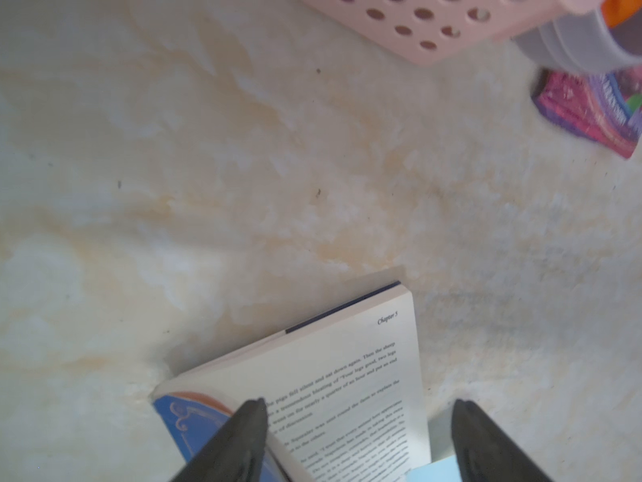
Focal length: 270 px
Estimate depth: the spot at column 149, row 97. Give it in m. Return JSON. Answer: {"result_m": 0.119}
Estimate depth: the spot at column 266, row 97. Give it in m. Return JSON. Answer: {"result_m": 0.132}
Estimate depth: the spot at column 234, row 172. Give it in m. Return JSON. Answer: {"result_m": 0.135}
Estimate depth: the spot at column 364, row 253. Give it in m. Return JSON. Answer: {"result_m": 0.167}
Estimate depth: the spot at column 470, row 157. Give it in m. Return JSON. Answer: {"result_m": 0.177}
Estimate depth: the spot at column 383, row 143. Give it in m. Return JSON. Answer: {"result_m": 0.155}
